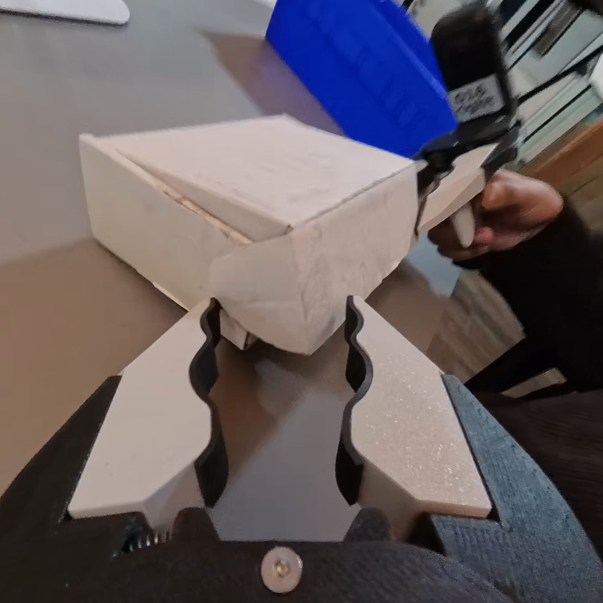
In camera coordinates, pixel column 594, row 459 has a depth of 254 mm.
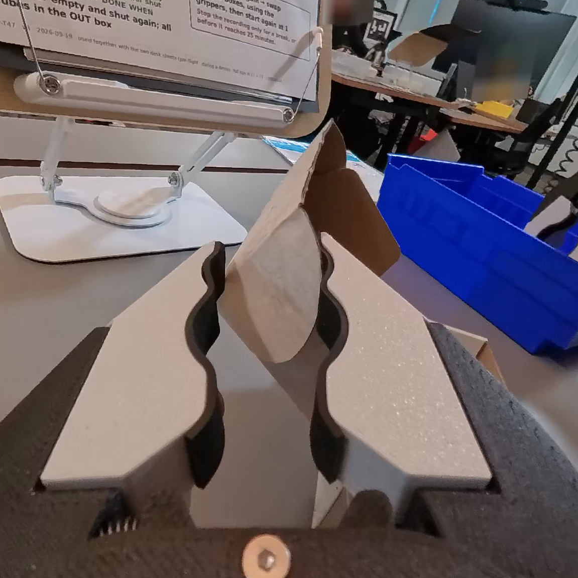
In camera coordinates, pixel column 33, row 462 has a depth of 64 mm.
